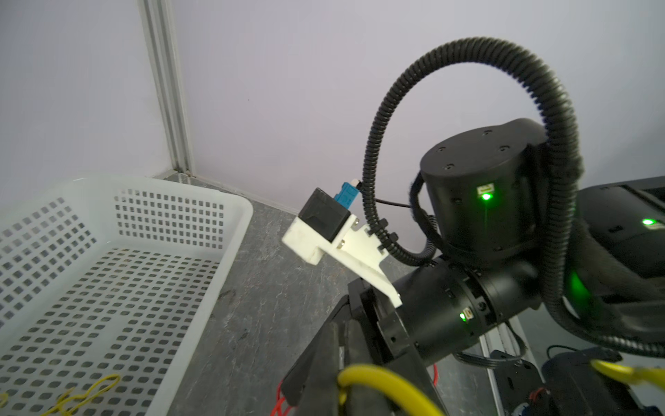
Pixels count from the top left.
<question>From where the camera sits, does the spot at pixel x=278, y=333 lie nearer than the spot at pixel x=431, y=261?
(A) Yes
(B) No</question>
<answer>B</answer>
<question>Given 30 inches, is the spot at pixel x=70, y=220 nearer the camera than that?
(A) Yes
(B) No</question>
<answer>A</answer>
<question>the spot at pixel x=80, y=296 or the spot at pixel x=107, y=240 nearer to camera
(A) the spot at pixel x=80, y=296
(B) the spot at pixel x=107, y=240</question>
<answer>A</answer>
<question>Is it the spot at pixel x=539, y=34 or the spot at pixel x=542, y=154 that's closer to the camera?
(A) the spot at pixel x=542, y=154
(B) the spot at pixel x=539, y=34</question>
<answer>A</answer>
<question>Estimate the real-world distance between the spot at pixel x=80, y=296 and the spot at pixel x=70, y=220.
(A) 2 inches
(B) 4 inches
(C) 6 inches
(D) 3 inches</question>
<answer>B</answer>
